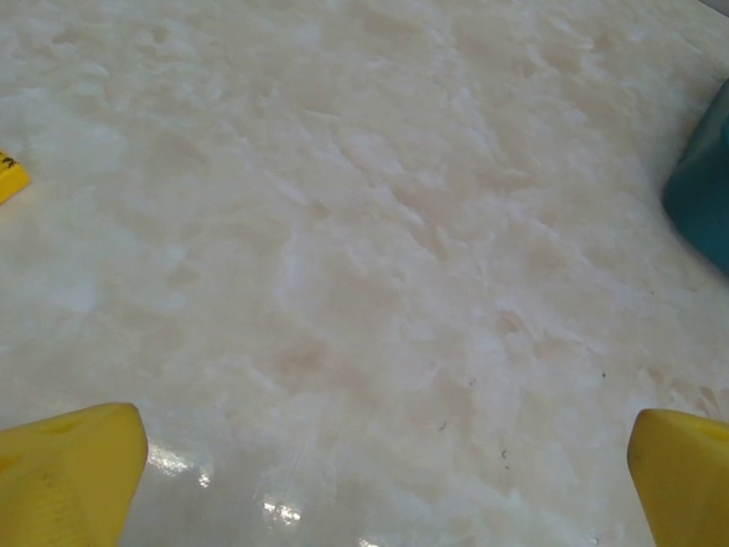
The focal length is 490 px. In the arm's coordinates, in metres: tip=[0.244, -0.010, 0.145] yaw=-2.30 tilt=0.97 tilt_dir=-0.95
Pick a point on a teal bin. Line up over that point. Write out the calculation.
Teal bin: at (727, 190)
Spot straight below the gripper: (287, 472)
Gap right in the picture ~ 0.238 m
Gap up in the picture ~ 0.157 m
Picture right, in the arm's axes = (cos(yaw), sin(yaw)) = (cos(-2.30), sin(-2.30)) = (-0.666, -0.746)
Picture up, in the arm's axes = (-sin(yaw), cos(yaw)) = (0.746, -0.666)
Move = gap right * picture right + gap up * picture up = 0.238 * (-0.666, -0.746) + 0.157 * (0.746, -0.666) = (-0.041, -0.282) m
Target = tip + move = (0.244, -0.010) + (-0.041, -0.282) = (0.203, -0.292) m
Length of the move = sqrt((-0.041)**2 + (-0.282)**2) = 0.285 m
Already lined up (within 0.02 m)? 0.285 >= 0.02, so no
